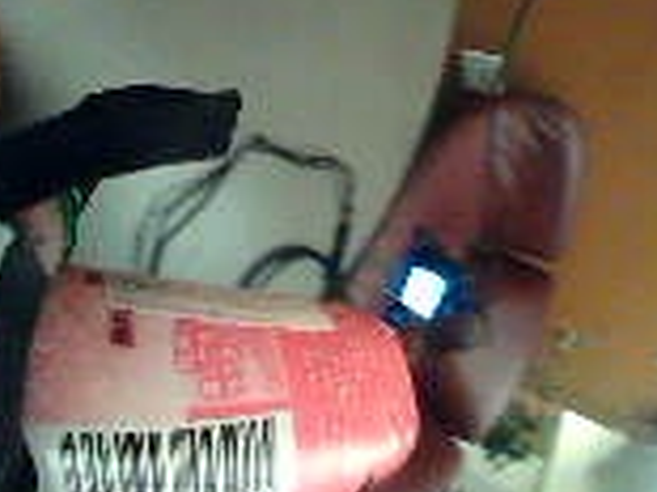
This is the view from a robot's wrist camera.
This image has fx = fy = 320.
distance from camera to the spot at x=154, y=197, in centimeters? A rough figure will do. About 26cm.
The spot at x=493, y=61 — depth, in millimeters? About 589mm.
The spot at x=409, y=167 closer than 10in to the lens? Nope.
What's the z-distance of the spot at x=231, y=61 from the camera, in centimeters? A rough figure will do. About 26cm.
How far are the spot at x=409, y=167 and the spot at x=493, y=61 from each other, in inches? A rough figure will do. About 14in.
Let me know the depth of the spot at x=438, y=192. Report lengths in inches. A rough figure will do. About 23in.
